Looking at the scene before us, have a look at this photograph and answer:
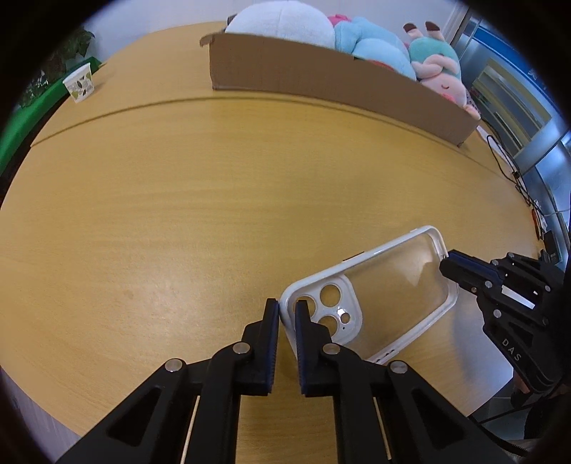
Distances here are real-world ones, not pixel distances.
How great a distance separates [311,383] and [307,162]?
0.597ft

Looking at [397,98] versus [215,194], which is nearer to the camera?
[215,194]

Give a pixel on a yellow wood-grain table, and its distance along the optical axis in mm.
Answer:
[178, 214], 156 mm

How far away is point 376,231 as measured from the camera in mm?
177

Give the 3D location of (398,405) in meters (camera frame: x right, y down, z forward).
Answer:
(0.033, 0.046, 0.045)

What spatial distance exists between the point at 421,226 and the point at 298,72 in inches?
9.08

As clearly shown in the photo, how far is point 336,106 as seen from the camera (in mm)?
246

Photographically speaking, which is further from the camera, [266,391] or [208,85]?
[208,85]

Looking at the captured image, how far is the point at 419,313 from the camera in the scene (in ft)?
0.503

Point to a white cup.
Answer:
[79, 83]

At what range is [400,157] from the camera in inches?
8.90

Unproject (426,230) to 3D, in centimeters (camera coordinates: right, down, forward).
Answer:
(12.6, -1.5, 16.8)

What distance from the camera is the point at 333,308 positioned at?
0.133 metres

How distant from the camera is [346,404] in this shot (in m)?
0.047

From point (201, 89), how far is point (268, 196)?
0.209m

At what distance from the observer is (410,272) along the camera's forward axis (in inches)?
6.44

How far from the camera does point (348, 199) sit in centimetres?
18.5

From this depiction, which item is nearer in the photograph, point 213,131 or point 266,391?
point 266,391

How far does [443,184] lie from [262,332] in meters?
0.285
